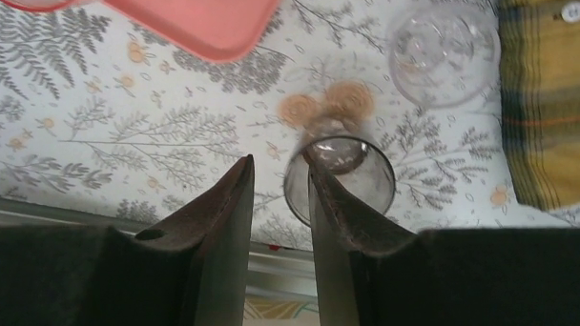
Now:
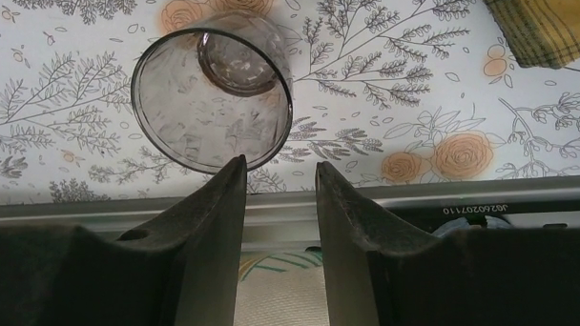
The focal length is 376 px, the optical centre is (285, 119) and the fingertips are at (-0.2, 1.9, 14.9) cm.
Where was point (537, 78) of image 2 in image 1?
[524, 213]
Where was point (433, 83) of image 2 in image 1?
[455, 198]
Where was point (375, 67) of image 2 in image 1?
[420, 177]
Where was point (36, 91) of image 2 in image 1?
[154, 126]
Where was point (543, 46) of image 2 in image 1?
[538, 195]
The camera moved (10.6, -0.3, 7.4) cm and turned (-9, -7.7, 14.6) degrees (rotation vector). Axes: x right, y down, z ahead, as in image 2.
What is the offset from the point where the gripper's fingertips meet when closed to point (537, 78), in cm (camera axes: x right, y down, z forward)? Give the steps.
Match in image 1: (524, 213)
Lens distortion: small
Without the rotation = (524, 213) rotated by (9, 7.7, -14.6) degrees = (608, 84)
Shift in x = 608 - 537 = 71 px
Pixels from centre = 608 - 285 = 323 px
Depth = (focal length × move right - pixels from centre × move ahead) / shift = (376 × 10.6 - 323 × 7.4) / 71 = (3985.6 - 2390.2) / 71 = 1595.4 / 71 = 22.5 cm
Right of the camera ≈ 15.3 cm
Down from the camera ≈ -2.5 cm
From the fingertips = (right, down, depth) - fingertips = (15.3, -2.5, 22.5) - (-0.2, 1.9, 14.9) = (15.5, -4.4, 7.6) cm
Would closing now pinch that exact spot? no
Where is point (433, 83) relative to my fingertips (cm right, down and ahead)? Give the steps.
Match in image 1: (455, 198)
Lens distortion: small
Without the rotation = (455, 198) rotated by (9, 7.7, -14.6) degrees = (525, 87)
Shift in x = 525 - 433 = 92 px
Pixels from centre = 525 - 285 = 240 px
Depth = (focal length × move right - pixels from centre × move ahead) / shift = (376 × 10.6 - 240 × 7.4) / 92 = (3985.6 - 1776) / 92 = 2209.6 / 92 = 24.0 cm
Right of the camera = (x - centre x) × depth / focal length = (433 - 285) × 24.0 / 376 = 9.4 cm
Down from the camera = (y - centre y) × depth / focal length = (83 - 119) × 24.0 / 376 = -2.3 cm
From the fingertips = (right, down, depth) - fingertips = (9.4, -2.3, 24.0) - (-0.2, 1.9, 14.9) = (9.6, -4.2, 9.1) cm
Would closing now pinch that exact spot? no
